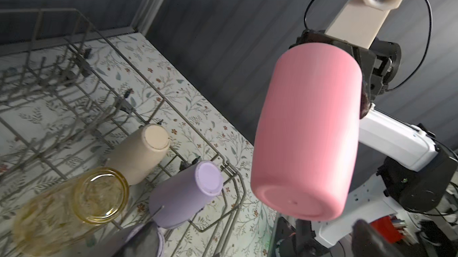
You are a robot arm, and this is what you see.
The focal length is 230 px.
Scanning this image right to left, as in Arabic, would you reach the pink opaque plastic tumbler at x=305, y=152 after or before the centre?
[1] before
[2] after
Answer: 1
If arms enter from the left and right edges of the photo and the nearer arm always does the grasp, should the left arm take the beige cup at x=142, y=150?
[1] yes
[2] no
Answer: 1
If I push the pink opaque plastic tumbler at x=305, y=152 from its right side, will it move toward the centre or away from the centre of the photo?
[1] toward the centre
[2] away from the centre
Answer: 1
